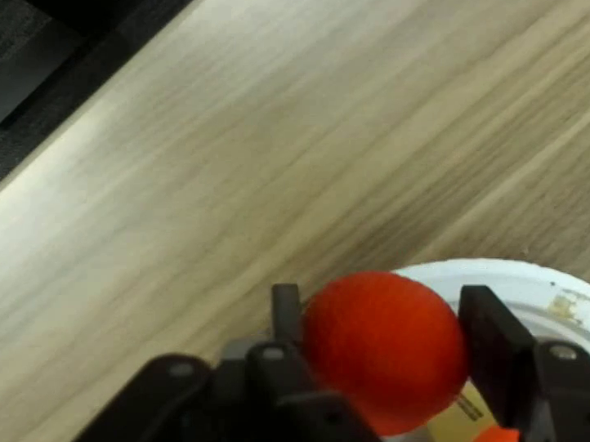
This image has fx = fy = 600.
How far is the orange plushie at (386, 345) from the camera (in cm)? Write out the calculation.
Actual size ≈ 4.3 cm
Edges: (324, 289), (450, 402)
Size in the image = √((450 - 324)² + (402 - 289)²) = 169 px
Depth = focal length · actual size / size in the image = 600 · 4.3 / 169 = 15.3 cm
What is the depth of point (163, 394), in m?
0.110
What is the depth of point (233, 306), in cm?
23.0
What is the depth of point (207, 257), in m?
0.225
